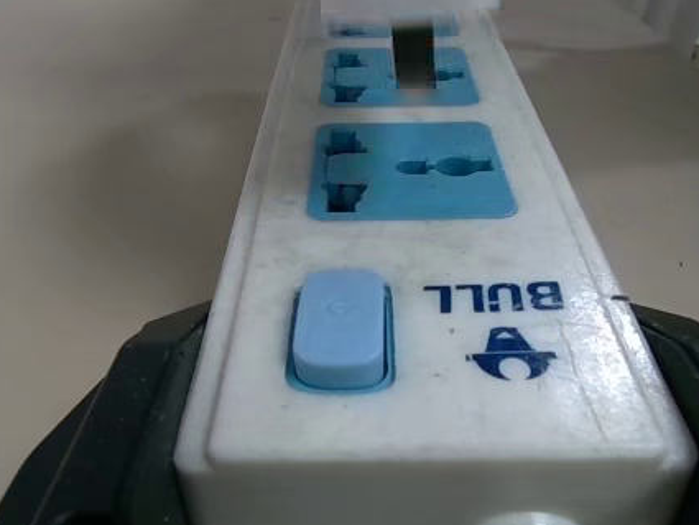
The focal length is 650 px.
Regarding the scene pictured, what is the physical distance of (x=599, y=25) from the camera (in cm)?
28.0

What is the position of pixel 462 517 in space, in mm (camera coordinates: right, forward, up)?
(13, 73, -29)

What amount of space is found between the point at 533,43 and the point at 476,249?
0.20 metres

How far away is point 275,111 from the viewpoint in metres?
0.13

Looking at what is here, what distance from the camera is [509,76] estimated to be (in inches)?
5.58

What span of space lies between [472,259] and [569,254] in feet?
0.05

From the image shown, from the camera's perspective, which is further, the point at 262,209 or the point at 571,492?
the point at 262,209

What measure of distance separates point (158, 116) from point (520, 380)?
0.499 feet

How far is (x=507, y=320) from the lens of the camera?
0.272 ft

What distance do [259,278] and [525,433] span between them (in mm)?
40

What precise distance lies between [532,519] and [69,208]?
127mm

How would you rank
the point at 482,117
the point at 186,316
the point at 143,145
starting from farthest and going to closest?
the point at 143,145, the point at 482,117, the point at 186,316

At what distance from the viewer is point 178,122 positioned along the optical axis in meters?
0.19

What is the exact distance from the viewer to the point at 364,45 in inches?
6.12

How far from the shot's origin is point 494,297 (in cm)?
8.6

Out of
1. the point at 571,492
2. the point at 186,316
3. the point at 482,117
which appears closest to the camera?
the point at 571,492

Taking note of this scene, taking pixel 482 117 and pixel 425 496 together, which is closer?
pixel 425 496

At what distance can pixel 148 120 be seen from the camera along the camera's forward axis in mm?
190

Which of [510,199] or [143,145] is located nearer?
[510,199]

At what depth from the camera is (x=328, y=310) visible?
80mm

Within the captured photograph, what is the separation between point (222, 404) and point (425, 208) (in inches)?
1.82

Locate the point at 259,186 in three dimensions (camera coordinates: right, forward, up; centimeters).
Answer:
(-1.5, 10.9, 1.3)

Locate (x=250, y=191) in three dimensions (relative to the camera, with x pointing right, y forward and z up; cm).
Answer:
(-1.6, 10.8, 1.2)
